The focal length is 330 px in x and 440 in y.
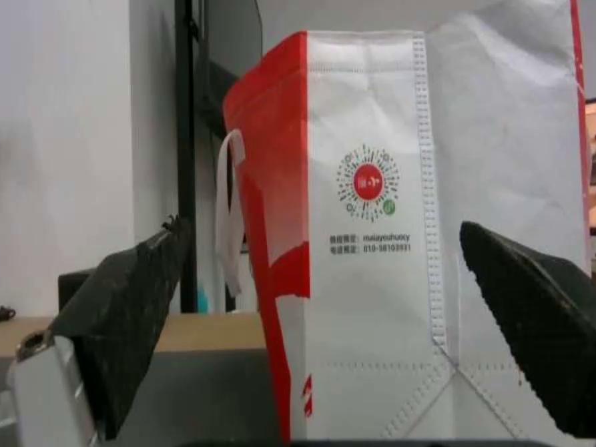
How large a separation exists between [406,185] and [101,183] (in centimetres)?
85.2

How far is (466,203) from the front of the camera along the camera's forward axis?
233 mm

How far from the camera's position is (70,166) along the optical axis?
85.0 cm

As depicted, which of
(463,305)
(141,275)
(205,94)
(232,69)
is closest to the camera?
(141,275)

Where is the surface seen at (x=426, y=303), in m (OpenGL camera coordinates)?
(0.091, -0.043, -0.227)

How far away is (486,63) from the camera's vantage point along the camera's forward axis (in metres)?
0.241

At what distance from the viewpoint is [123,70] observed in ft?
2.768

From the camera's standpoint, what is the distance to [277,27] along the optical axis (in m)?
2.876

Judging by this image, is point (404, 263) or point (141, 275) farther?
point (404, 263)

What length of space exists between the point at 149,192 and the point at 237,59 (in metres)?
0.447

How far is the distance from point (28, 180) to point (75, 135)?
157mm

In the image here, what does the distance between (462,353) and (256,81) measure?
0.776ft

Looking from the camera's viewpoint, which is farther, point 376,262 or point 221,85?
point 221,85

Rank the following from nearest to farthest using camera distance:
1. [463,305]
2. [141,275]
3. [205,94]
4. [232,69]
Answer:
1. [141,275]
2. [463,305]
3. [205,94]
4. [232,69]

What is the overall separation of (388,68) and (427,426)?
0.667 ft

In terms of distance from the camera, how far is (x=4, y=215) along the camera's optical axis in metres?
0.855

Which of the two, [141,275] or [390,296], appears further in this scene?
[390,296]

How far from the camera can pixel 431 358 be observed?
0.729ft

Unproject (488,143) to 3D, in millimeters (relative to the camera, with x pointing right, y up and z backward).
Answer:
(139, 44, -234)

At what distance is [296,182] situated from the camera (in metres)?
0.254

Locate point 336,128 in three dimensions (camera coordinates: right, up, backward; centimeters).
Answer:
(2.9, 5.5, -25.3)

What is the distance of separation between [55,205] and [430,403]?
38.45 inches

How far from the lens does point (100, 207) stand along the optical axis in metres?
0.847
